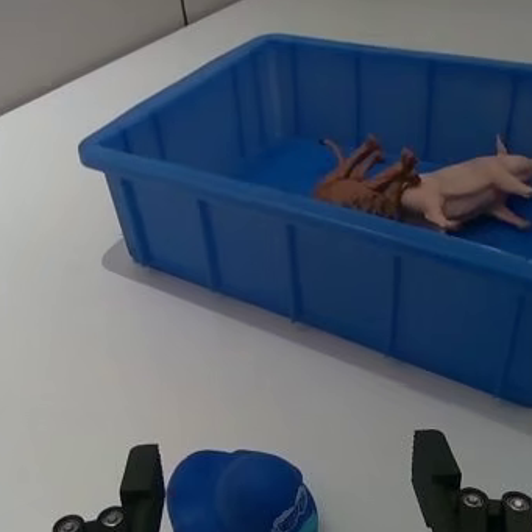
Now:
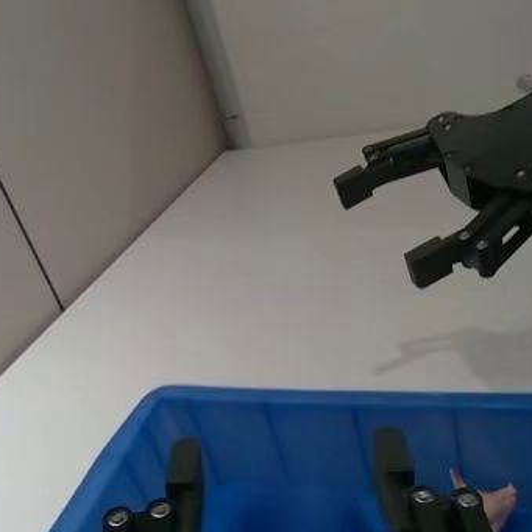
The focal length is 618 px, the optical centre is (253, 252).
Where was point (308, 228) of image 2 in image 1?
[430, 4]
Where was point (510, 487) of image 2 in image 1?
out of view
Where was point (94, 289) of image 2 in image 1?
[218, 15]
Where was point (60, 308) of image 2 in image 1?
[184, 22]
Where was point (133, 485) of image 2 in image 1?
[233, 93]
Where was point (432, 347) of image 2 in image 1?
hidden
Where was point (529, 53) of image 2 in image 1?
out of view
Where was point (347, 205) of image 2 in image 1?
out of view
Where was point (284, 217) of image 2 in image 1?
out of view
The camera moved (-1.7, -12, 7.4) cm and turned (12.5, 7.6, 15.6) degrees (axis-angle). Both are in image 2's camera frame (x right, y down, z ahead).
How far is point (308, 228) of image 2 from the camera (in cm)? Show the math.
Same point in image 1: (430, 4)
Lens distortion: small
Without the rotation = (430, 4) rotated by (-12.5, -7.6, -15.6) degrees = (287, 128)
Disparity in y = 128 - 228 = -100 px
Pixels from centre = 128 - 252 = -124 px
Depth = (focal length * move down - pixels from centre * move ahead) / disparity = (618 * (-12) - (-124) * 7.4) / (-100) = (-7416 - (-917.6)) / (-100) = -6498.4 / (-100) = 65.0 cm
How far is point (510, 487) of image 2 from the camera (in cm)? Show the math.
Same point in image 1: out of view, so can't triangulate
Estimated depth: about 28.7 cm
